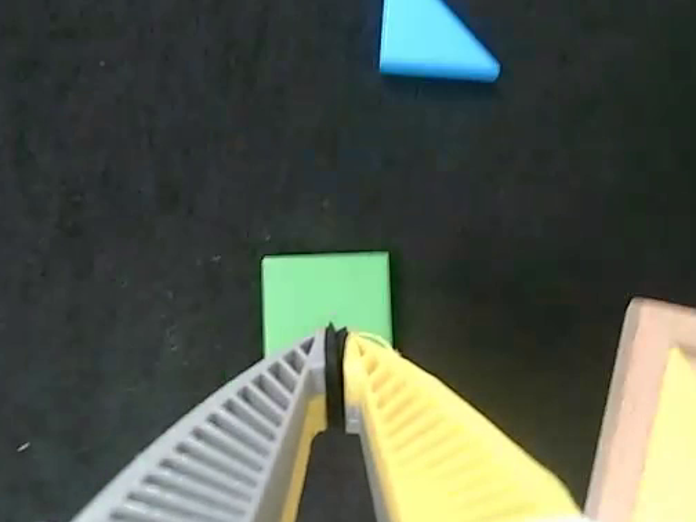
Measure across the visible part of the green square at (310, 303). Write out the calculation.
Physical size ≈ 3.5 cm
Edges: (261, 305), (389, 301)
Size in pixels = √((389 − 261)² + (305 − 301)²) = 128 px
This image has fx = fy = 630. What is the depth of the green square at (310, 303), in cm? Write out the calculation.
Distance from the camera = focal length × physical size ÷ size in pixels = 630 × 3.5 ÷ 128 = 17.2 cm
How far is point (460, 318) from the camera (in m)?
0.182
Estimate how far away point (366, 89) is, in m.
0.184
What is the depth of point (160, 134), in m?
0.183
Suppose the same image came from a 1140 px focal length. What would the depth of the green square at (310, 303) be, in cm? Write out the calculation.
Distance from the camera = focal length × physical size ÷ size in pixels = 1140 × 3.5 ÷ 128 = 31.2 cm
